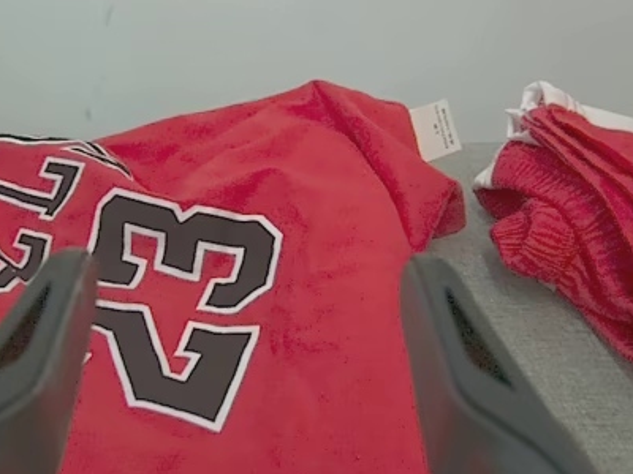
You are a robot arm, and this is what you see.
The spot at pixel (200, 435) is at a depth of 236 mm.
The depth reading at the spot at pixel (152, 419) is 239 mm.
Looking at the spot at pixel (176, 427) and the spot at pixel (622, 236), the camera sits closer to the spot at pixel (176, 427).
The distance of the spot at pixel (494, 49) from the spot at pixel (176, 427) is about 535 mm.
